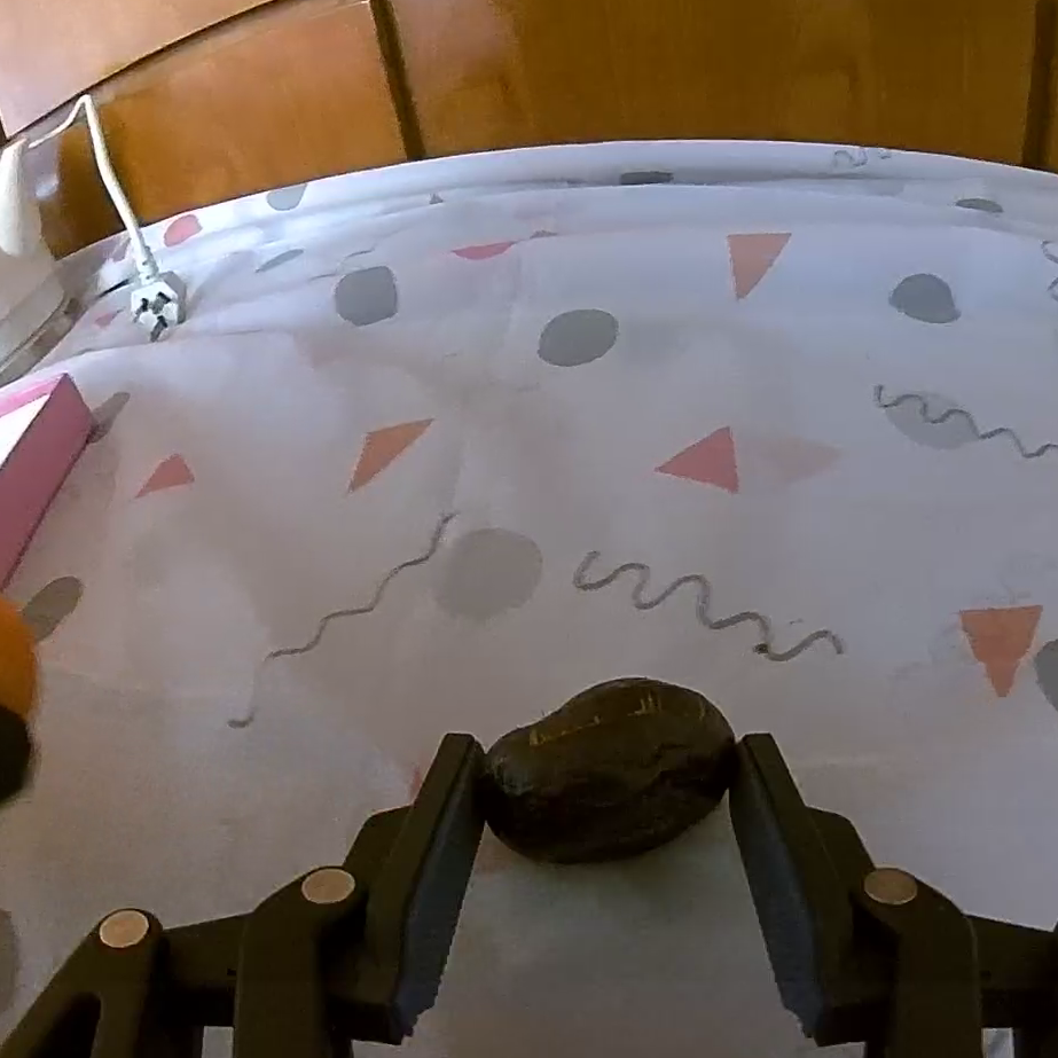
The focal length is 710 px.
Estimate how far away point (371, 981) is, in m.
0.063
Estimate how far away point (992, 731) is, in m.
0.135
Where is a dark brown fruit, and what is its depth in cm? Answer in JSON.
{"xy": [636, 758], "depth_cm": 10.7}
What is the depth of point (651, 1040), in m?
0.102
